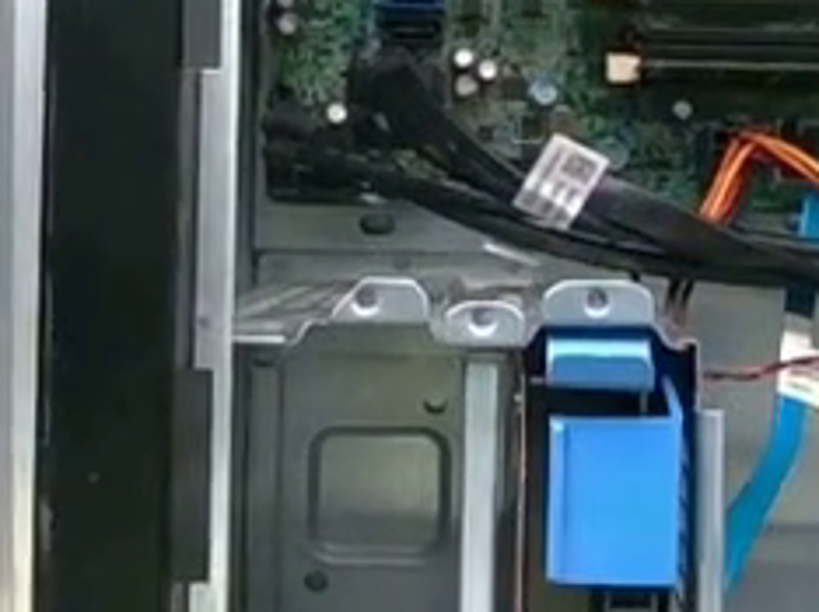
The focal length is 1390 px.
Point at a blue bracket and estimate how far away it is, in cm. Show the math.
Position in the image: (614, 463)
Opposite edges: (617, 333), (617, 585)
Apparent span = 585 - 333 = 252 px
Real span ≈ 3.9 cm
Distance = focal length * real span / apparent span = 1390 * 3.9 / 252 = 21.5 cm
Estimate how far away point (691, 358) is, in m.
0.232
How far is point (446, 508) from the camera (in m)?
0.370
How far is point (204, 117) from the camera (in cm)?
20.6
